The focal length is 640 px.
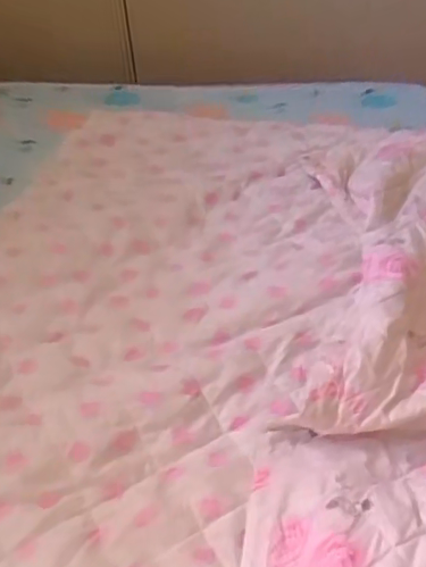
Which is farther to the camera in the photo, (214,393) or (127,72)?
(127,72)

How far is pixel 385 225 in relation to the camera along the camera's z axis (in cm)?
107.9

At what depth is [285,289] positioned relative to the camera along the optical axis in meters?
1.02

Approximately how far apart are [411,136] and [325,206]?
0.978ft

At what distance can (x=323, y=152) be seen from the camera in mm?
1312

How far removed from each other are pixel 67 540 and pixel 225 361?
312mm

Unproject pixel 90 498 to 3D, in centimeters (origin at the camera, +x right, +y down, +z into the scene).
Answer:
(-14.8, 26.0, 78.1)

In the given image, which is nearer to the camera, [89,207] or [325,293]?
[325,293]

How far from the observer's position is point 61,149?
4.407 ft

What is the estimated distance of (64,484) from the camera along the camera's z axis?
0.79 m

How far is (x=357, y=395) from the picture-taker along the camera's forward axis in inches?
30.87

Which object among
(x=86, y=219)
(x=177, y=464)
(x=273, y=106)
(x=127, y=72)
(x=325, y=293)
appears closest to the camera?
(x=177, y=464)

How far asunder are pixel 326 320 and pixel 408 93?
0.78 metres

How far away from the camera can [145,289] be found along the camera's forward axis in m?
1.04

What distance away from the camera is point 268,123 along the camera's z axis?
1.42m

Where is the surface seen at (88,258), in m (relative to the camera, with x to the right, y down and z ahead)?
(-0.209, -0.042, 1.091)

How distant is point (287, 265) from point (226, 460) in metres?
0.38

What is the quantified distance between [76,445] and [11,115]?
907 millimetres

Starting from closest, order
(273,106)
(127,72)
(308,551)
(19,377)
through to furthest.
(308,551) < (19,377) < (273,106) < (127,72)

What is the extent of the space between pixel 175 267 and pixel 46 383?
0.964 feet

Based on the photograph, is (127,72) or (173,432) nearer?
(173,432)

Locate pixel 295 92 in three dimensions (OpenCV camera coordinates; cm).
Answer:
(19.5, -44.8, 150.6)

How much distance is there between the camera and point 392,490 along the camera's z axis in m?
0.73
